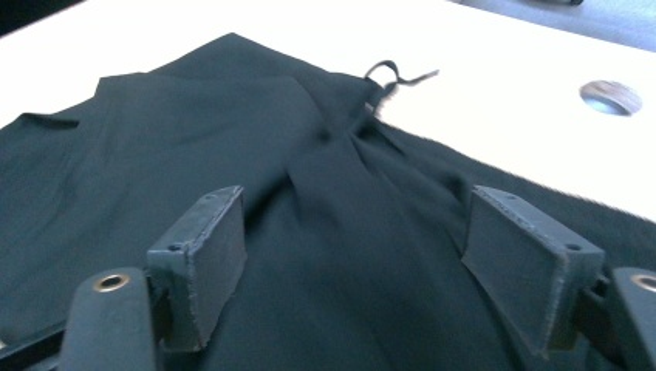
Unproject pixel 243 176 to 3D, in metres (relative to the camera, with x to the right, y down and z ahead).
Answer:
(-0.059, -0.007, 0.240)

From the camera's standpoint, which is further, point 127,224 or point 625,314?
point 127,224

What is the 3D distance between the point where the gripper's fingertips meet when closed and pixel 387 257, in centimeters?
9.9

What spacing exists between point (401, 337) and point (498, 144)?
16.1 cm

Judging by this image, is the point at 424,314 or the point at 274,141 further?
the point at 274,141

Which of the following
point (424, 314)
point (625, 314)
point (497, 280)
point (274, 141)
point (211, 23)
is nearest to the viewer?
point (625, 314)

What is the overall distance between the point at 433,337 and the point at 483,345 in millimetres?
26

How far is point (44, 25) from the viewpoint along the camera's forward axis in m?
0.386

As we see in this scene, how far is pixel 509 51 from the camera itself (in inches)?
12.30

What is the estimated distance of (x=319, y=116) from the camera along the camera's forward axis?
0.897 feet

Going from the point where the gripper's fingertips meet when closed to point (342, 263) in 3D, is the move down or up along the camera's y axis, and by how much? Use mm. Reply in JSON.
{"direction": "down", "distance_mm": 38}

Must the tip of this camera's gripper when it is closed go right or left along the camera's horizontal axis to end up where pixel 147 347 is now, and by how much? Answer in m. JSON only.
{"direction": "left", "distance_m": 0.036}

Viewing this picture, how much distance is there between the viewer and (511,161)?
0.243 m

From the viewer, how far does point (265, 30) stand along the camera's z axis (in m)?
0.358

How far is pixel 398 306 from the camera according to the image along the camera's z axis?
187mm

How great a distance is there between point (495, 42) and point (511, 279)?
0.312 m

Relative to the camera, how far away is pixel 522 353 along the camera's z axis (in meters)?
0.173

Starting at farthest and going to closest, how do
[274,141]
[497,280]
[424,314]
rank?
[274,141] → [424,314] → [497,280]

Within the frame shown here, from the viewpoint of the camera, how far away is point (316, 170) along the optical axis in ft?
0.798

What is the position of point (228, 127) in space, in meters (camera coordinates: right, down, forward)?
(-0.081, -0.048, 0.275)

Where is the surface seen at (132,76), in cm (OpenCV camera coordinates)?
(-18.5, -10.5, 31.7)

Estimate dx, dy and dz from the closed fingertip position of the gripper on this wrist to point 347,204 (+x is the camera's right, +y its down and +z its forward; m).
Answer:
(0.005, 0.004, 0.112)

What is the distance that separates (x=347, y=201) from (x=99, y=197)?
0.178 meters

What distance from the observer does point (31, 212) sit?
0.237m

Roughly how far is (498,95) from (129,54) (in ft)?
1.181

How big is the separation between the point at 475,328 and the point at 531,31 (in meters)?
0.299

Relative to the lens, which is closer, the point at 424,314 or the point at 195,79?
the point at 424,314
